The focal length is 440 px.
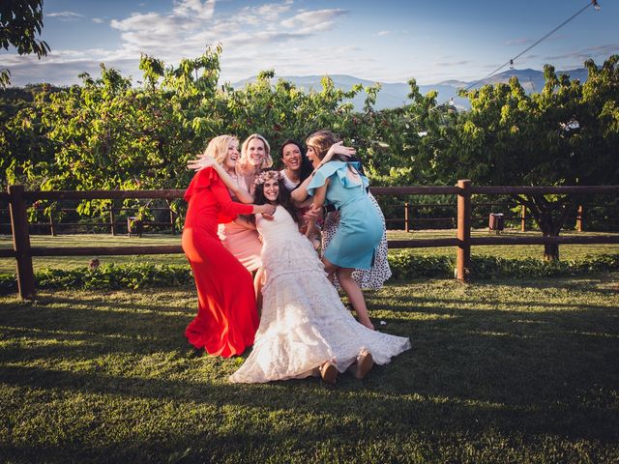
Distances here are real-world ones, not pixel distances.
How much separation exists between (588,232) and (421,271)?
1635cm

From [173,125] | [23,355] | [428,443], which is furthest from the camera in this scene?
[173,125]

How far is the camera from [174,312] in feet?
17.0

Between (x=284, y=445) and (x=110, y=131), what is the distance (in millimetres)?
6761

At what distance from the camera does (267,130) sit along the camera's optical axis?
24.8ft

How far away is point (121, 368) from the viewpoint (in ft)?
12.0

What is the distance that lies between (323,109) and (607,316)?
18.2 feet

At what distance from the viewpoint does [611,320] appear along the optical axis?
15.2 feet

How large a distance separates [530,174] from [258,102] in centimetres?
760

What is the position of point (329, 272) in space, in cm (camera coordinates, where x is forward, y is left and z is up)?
(453, -20, -41)

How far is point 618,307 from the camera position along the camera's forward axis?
16.7 ft

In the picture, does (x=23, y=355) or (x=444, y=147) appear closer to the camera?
(x=23, y=355)

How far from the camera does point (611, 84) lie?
10789 mm

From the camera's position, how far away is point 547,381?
326 cm

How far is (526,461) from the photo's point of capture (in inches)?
93.4

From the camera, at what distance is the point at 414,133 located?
34.0 ft

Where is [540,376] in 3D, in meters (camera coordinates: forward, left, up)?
(3.35, -1.75, -1.10)

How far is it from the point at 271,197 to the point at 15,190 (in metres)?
3.56

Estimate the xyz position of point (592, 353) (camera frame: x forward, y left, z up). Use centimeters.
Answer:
(378, -242, -104)

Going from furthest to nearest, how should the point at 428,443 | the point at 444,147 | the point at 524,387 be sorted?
1. the point at 444,147
2. the point at 524,387
3. the point at 428,443

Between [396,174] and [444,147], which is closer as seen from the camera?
[444,147]

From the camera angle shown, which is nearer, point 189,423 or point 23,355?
point 189,423

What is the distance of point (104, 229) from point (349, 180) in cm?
2300
